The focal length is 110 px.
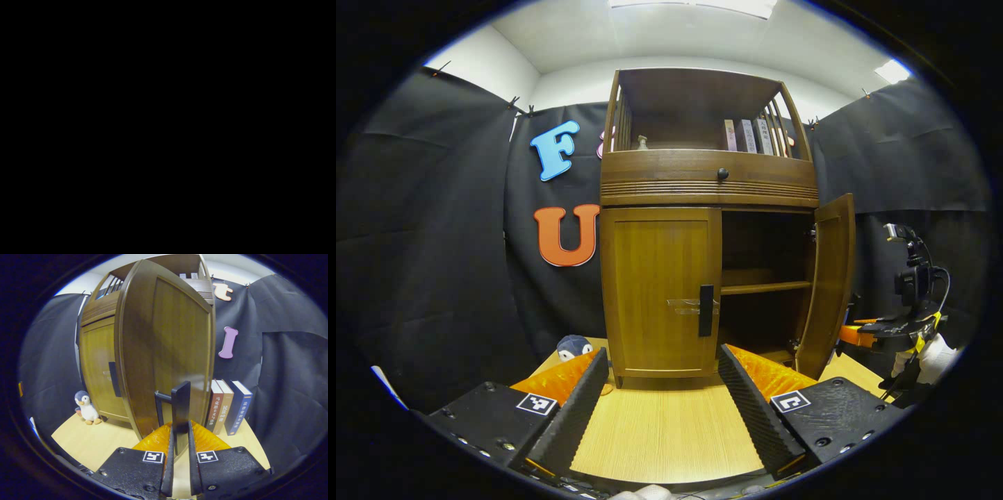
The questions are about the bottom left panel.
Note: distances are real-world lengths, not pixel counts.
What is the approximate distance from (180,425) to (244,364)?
1.002 metres

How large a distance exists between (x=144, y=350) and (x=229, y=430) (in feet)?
1.959

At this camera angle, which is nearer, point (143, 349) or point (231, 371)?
point (143, 349)

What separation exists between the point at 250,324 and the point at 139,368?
1079 mm

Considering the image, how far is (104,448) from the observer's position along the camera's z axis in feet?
1.314

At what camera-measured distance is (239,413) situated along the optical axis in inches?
14.58

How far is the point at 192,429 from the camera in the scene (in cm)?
11.5

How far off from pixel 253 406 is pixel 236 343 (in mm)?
751

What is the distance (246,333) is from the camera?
0.689 meters

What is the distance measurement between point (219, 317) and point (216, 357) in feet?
1.312

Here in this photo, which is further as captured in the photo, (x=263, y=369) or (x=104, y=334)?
(x=263, y=369)

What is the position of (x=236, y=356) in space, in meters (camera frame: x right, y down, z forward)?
(0.621, -0.210, 0.792)

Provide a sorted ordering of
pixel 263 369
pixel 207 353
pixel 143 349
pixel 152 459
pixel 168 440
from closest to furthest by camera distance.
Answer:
pixel 152 459 → pixel 168 440 → pixel 143 349 → pixel 207 353 → pixel 263 369

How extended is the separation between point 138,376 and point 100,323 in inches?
14.35

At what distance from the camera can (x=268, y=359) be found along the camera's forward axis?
23.99 inches

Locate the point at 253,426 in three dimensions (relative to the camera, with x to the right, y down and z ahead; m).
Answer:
(0.963, 0.634, 0.773)

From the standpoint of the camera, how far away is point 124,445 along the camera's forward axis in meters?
0.428

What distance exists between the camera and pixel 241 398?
35.0cm

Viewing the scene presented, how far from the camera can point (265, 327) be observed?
21.36 inches

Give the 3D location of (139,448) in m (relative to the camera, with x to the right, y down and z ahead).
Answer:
(-0.026, 0.073, 0.079)

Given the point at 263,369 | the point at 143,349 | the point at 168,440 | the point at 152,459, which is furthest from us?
the point at 263,369

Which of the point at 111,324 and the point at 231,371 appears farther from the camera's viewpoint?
the point at 231,371

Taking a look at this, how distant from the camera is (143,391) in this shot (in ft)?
0.441
